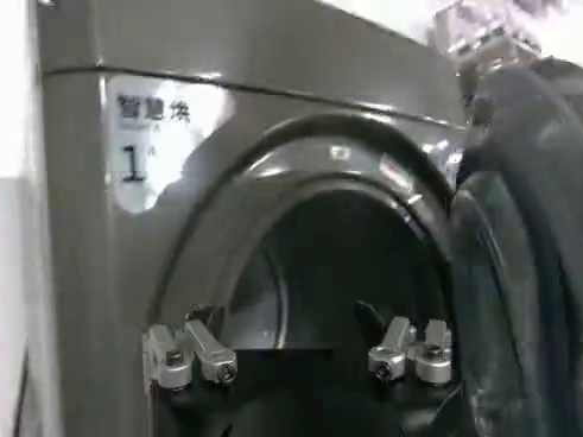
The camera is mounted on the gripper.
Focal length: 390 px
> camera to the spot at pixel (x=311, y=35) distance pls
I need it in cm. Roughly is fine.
49 cm.
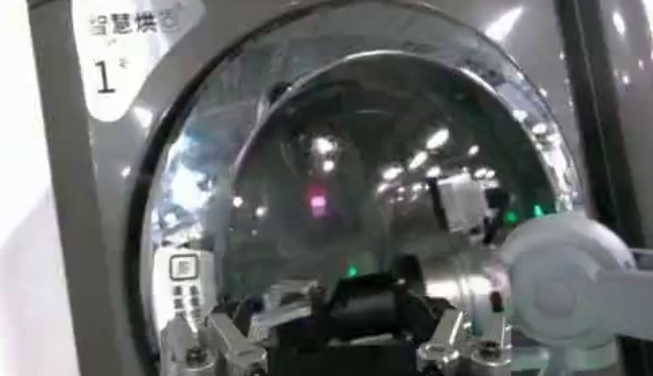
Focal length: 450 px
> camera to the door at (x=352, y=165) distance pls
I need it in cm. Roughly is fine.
51 cm.
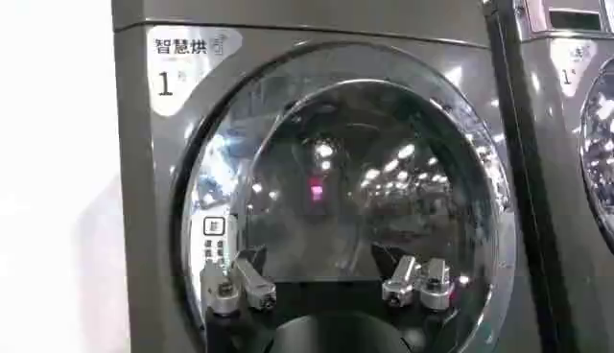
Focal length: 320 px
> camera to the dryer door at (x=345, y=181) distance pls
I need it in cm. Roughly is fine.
50 cm.
